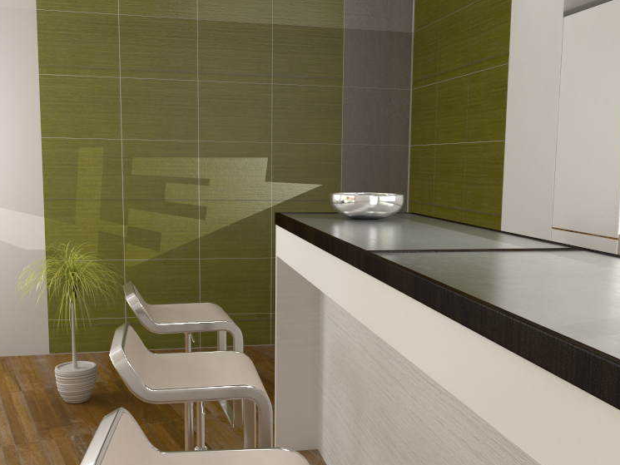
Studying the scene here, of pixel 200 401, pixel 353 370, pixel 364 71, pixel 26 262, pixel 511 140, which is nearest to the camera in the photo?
pixel 200 401

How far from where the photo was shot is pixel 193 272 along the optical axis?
210 inches

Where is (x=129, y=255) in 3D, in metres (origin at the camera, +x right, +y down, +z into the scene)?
(-1.27, 0.17, 5.24)

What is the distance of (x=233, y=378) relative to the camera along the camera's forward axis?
212 centimetres

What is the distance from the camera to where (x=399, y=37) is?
5487 millimetres

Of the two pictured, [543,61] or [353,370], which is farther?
[543,61]

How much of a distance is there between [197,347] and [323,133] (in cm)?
182

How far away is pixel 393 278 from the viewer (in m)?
1.68

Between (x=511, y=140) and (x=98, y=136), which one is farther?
(x=98, y=136)

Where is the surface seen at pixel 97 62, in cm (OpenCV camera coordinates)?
(-143, -114, 508)

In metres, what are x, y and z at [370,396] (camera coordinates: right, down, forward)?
(0.22, 0.59, 2.61)

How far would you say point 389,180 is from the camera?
558 cm

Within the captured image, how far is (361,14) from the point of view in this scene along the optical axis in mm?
5414

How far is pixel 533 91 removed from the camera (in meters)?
3.75

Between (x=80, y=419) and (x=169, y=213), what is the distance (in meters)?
1.79

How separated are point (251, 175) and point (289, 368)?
7.29 feet

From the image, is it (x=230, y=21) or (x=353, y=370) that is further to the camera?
(x=230, y=21)

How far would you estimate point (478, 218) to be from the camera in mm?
4385

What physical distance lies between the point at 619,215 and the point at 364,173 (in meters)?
2.66

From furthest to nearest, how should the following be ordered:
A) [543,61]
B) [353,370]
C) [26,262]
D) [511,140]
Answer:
[26,262] > [511,140] > [543,61] > [353,370]

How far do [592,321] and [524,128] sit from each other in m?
2.90

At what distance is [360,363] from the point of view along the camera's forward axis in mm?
2739

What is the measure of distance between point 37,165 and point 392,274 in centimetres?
397
